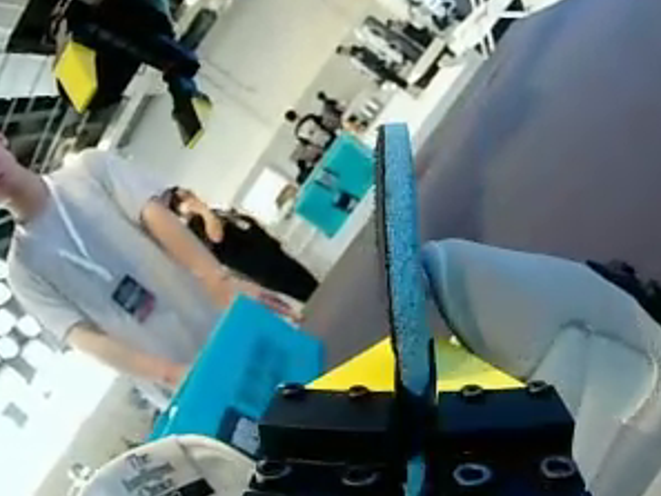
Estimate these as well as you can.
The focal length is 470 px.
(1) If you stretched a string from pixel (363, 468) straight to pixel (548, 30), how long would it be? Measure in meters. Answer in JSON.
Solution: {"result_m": 0.669}
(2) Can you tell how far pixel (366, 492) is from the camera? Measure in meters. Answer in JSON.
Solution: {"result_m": 0.073}
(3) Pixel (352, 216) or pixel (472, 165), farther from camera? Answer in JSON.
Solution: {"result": "pixel (352, 216)"}
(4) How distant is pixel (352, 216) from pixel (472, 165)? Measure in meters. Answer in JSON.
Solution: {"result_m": 0.946}
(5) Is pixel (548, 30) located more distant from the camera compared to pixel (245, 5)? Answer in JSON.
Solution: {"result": false}
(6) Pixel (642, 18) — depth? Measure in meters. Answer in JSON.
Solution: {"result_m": 0.316}
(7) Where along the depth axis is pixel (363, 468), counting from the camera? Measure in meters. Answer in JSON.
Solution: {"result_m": 0.079}
